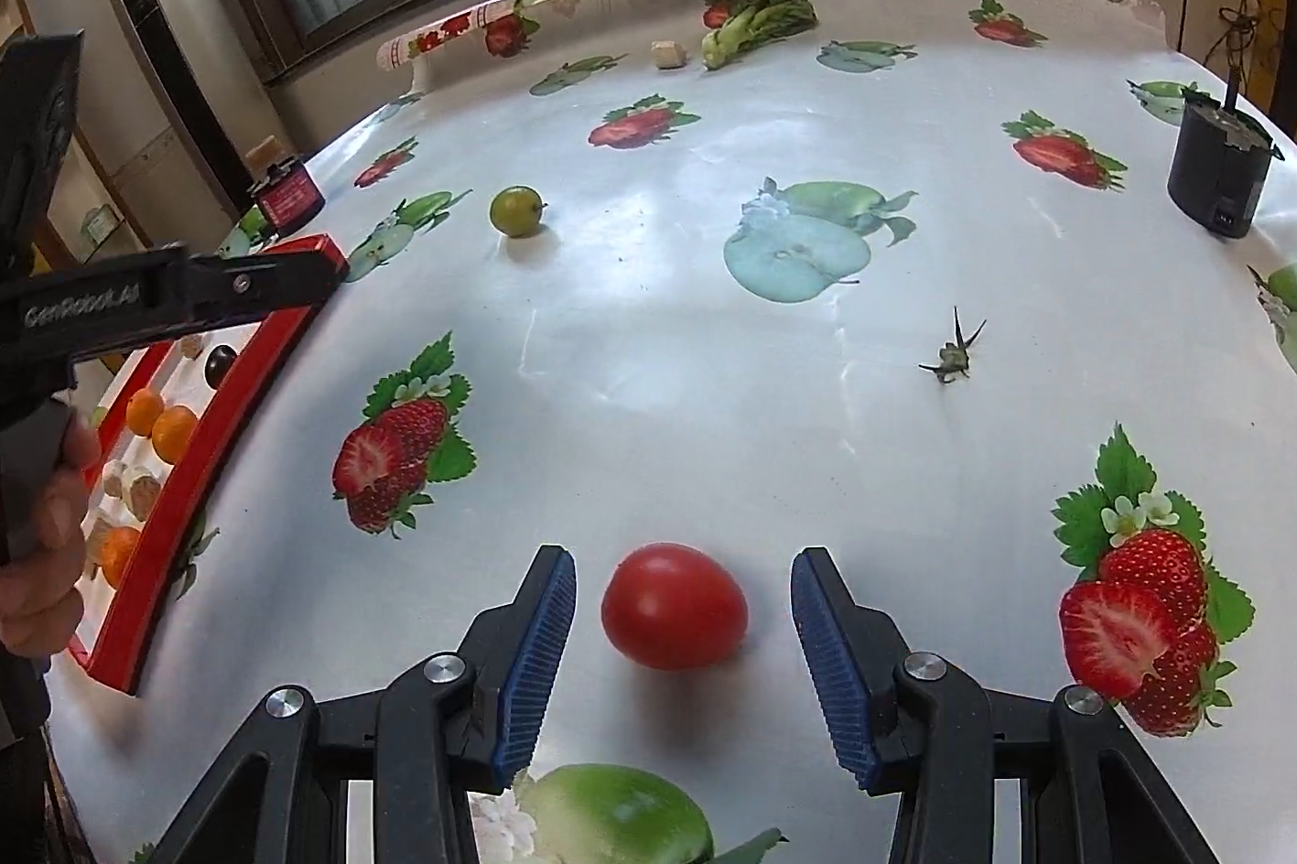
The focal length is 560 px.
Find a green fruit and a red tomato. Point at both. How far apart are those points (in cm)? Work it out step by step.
Green fruit: pixel (621, 827), depth ≈ 11.0 cm
Red tomato: pixel (672, 605), depth ≈ 12.0 cm
Gap across the image ≈ 6.0 cm
Depth gap = 12.0 - 11.0 = 1.0 cm
Distance = √(gap across the image² + depth gap²) = √(6.0² + 1.0²) = 6.1 cm
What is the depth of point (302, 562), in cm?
17.8
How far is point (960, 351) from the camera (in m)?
0.173
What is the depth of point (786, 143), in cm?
28.0
